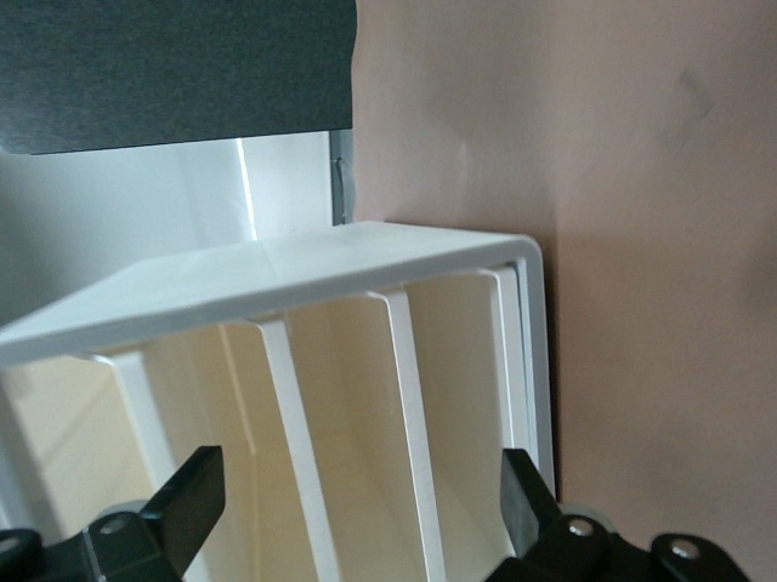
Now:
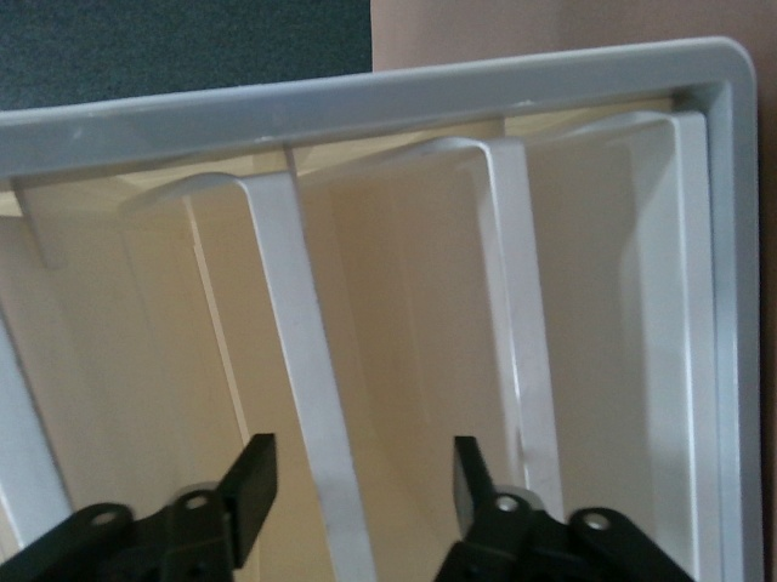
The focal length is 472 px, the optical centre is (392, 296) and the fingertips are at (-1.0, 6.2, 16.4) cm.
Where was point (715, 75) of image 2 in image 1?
[517, 255]
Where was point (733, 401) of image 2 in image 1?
[534, 424]
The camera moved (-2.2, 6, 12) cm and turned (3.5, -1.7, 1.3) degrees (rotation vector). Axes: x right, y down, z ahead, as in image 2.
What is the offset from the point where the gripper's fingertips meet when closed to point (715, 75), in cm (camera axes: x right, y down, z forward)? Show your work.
In image 1: (517, 255)
Lens distortion: small
Corrected for the turn = (517, 255) rotated by (-3.5, 1.7, -1.3) degrees = (531, 281)
Shift in y = 281 - 75 = 206 px
Pixels from centre = 281 - 296 = -15 px
Depth = (focal length * move down - pixels from centre * move ahead) / shift = (472 * 6 - (-15) * 12) / 206 = (2832 - (-180)) / 206 = 3012 / 206 = 14.6 cm
Right of the camera = (x - centre x) * depth / focal length = (715 - 392) * 14.6 / 472 = 10.0 cm
Down from the camera = (y - centre y) * depth / focal length = (75 - 296) * 14.6 / 472 = -6.8 cm
From the fingertips = (right, down, depth) - fingertips = (10.0, -6.8, 14.6) - (-1.0, 6.2, 16.4) = (11.0, -13.0, -1.8) cm
Between the fingers? no
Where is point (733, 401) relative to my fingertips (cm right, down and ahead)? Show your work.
In image 1: (534, 424)
Lens distortion: small
Corrected for the turn = (534, 424) rotated by (-3.5, 1.7, -1.3) degrees = (556, 453)
Shift in x = 556 - 733 = -177 px
Pixels from centre = 556 - 392 = 164 px
Depth = (focal length * move right - pixels from centre * move ahead) / shift = (472 * (-2.2) - 164 * 12) / (-177) = (-1038.4 - 1968) / (-177) = -3006.4 / (-177) = 17.0 cm
Right of the camera ≈ 12.5 cm
Down from the camera ≈ 3.9 cm
From the fingertips = (right, down, depth) - fingertips = (12.5, 3.9, 17.0) - (-1.0, 6.2, 16.4) = (13.5, -2.3, 0.6) cm
Between the fingers? no
